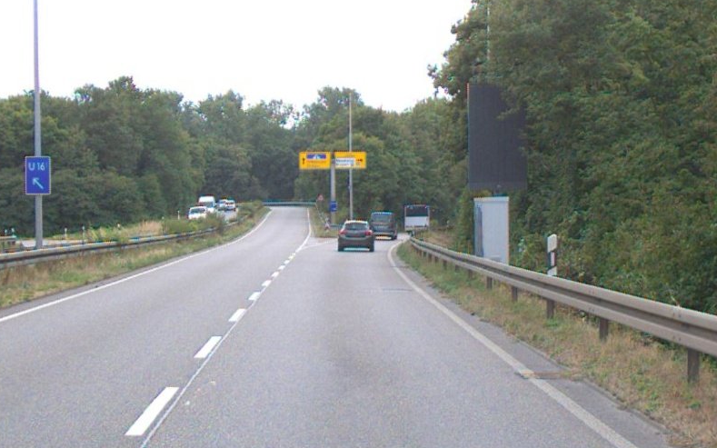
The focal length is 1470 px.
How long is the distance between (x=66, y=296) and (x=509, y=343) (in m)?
12.2

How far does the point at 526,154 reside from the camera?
4078 centimetres

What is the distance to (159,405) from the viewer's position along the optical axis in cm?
1185

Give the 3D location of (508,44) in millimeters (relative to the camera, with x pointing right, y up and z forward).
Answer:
(3930, 4513, 38543)

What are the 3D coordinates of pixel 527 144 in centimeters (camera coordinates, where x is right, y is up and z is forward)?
(489, 219, 4242)

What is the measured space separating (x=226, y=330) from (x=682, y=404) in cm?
971

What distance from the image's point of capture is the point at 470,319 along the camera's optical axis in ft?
74.3

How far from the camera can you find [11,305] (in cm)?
2459

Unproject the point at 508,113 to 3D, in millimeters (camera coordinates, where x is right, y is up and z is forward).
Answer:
(3991, 2811, 39182)

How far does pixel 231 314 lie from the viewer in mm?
23138

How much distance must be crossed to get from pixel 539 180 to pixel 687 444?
37834 millimetres

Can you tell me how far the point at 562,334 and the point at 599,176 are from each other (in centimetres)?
1670

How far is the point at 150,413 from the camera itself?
1144 cm

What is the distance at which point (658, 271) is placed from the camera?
26088 mm

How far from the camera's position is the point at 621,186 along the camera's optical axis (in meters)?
32.7

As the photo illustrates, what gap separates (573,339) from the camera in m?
17.1
